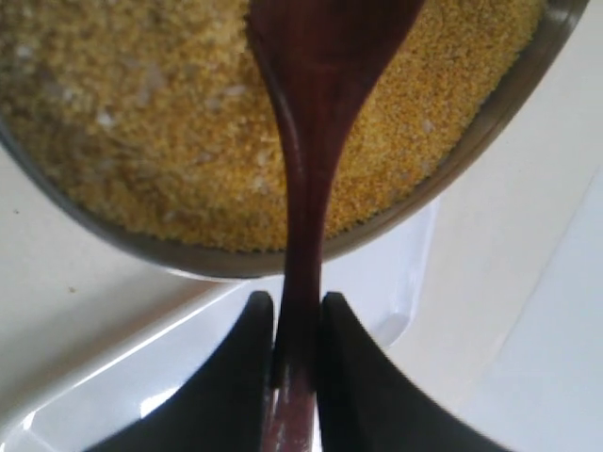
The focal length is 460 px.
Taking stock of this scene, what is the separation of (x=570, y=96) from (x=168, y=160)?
1.148ft

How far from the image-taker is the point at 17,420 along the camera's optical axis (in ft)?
0.616

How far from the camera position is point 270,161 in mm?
108

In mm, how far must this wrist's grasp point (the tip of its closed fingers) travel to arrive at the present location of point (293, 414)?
23

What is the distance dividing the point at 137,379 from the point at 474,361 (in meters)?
0.566

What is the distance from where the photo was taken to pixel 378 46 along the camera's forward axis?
0.334 feet

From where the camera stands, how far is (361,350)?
8.9cm

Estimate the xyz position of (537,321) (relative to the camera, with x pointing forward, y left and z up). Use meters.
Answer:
(0.649, -0.330, -0.161)

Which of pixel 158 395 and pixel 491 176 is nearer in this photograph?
pixel 158 395

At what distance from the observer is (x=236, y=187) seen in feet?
0.344

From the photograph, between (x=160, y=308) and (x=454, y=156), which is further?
(x=160, y=308)

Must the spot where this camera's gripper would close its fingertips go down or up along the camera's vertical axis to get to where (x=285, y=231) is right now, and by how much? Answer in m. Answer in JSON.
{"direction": "up", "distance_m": 0.025}

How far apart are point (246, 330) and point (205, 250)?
0.82 inches

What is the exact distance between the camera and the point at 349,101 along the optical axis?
0.101 metres

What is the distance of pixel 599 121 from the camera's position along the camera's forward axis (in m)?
0.418

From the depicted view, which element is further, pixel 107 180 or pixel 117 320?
pixel 117 320

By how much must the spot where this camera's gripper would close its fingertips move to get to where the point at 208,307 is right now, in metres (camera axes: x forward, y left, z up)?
(0.103, 0.043, -0.017)

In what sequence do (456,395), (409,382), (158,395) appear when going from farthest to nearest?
1. (456,395)
2. (158,395)
3. (409,382)

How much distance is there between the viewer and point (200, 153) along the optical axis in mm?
95

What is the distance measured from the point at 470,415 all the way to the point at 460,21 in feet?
2.915

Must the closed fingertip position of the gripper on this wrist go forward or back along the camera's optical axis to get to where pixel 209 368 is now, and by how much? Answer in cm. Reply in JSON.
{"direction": "back", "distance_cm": 3.8}

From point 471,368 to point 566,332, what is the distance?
13.9 cm

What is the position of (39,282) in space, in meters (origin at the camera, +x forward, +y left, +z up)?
(0.160, 0.089, -0.026)

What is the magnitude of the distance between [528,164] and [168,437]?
374 mm

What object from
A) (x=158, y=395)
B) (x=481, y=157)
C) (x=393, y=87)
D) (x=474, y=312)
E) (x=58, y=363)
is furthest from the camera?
(x=474, y=312)

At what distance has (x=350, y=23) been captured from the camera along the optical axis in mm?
97

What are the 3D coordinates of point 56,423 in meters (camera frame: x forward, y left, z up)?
(0.203, 0.105, -0.094)
